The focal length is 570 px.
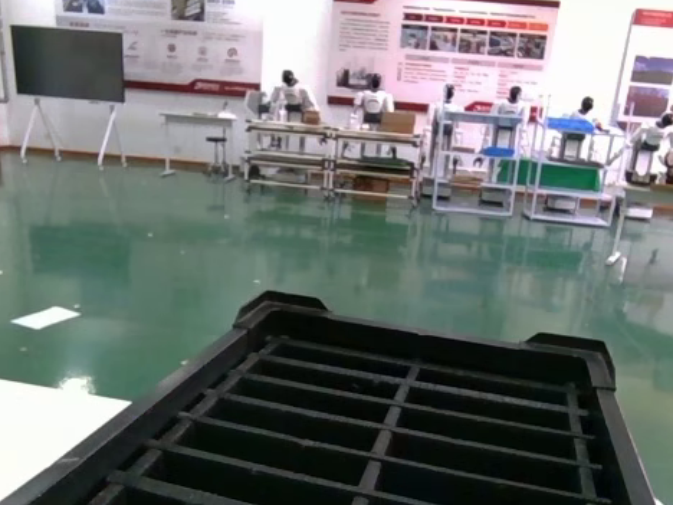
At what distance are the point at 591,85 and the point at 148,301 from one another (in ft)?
16.696

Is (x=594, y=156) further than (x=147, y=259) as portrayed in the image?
Yes

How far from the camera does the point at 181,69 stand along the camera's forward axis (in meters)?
6.791

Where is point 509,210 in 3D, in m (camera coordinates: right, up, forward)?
(1.861, 0.444, 6.007)

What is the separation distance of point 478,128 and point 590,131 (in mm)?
1115

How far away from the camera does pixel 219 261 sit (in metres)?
3.787

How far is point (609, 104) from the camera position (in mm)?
5889

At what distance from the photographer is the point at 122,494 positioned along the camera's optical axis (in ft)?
1.081

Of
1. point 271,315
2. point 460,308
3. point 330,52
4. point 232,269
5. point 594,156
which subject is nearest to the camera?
point 271,315

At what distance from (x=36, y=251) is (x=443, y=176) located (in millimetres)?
3979

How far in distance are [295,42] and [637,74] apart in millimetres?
3660

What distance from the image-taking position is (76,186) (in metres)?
5.986

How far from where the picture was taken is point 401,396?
46.0cm

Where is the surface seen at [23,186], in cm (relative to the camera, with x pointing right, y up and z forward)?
(-309.9, 64.8, 577.7)

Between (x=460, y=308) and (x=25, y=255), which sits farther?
(x=25, y=255)

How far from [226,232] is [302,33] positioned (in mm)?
3008

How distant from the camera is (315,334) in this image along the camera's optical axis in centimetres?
55.6

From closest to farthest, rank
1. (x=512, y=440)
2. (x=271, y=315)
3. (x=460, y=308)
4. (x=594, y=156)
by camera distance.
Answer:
1. (x=512, y=440)
2. (x=271, y=315)
3. (x=460, y=308)
4. (x=594, y=156)

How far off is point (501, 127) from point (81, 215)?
405.5 cm

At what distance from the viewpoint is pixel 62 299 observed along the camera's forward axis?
295.1cm

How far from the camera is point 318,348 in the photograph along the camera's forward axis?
540 millimetres

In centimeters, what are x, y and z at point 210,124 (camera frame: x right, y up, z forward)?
(-142.1, 144.4, 659.2)
